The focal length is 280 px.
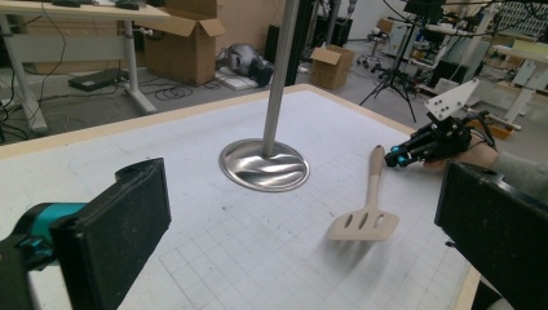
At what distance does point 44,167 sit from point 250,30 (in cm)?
305.1

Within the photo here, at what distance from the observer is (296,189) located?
42.2 centimetres

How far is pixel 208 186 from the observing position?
1.291 ft

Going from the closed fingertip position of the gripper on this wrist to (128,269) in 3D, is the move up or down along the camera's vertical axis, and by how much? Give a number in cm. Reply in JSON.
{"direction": "down", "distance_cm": 2.0}

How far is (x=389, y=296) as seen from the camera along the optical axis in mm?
296

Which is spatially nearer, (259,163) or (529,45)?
(259,163)

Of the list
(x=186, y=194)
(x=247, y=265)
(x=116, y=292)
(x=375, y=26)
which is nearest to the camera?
(x=116, y=292)

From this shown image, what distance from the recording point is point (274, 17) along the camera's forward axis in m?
3.270

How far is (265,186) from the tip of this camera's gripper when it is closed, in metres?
0.298

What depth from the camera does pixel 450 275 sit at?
0.333 m

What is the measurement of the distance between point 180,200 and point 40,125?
4.962 feet

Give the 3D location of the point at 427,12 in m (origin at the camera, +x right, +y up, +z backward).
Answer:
(1.599, 1.495, -2.909)

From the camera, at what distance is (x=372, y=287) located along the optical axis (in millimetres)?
301

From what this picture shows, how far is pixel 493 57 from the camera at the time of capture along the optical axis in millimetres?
3498

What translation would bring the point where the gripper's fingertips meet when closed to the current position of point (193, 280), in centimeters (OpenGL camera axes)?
(-8.9, -11.6, -16.0)

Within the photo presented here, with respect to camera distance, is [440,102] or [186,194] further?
[440,102]

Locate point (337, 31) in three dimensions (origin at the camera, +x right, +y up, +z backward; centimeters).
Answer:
(81.1, 157.1, -355.5)

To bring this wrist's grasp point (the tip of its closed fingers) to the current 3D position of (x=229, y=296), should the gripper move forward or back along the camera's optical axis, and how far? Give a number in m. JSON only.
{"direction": "forward", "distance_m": 0.153}

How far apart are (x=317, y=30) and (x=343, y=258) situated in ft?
12.099

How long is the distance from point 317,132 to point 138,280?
435mm

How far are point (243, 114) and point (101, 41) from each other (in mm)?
1604

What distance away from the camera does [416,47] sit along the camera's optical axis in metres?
3.647

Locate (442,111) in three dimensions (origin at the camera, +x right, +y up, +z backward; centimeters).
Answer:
(26.5, 6.8, -43.9)

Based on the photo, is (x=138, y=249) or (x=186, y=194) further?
(x=186, y=194)

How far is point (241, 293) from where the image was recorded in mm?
271

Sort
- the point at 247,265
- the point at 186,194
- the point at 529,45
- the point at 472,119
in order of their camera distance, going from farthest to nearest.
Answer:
the point at 529,45 → the point at 472,119 → the point at 186,194 → the point at 247,265

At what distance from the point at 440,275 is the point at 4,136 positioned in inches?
74.62
